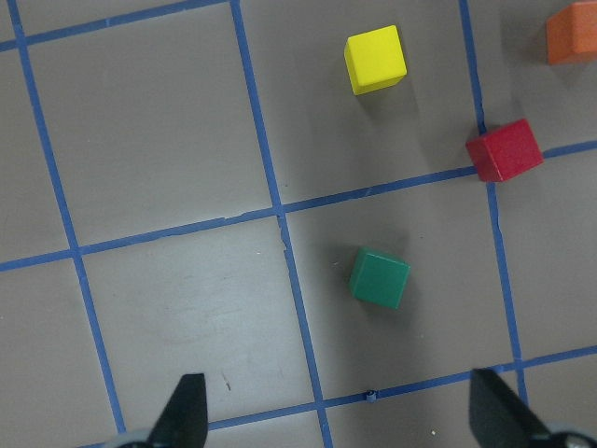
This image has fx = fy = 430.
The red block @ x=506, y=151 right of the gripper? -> Yes.
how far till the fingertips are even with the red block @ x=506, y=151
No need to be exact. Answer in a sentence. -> The red block @ x=506, y=151 lies ahead of the gripper tips, along the gripper axis, by 29 cm.
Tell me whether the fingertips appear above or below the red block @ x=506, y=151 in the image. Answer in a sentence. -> In the image, the fingertips are below the red block @ x=506, y=151.
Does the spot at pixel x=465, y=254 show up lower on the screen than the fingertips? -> No.
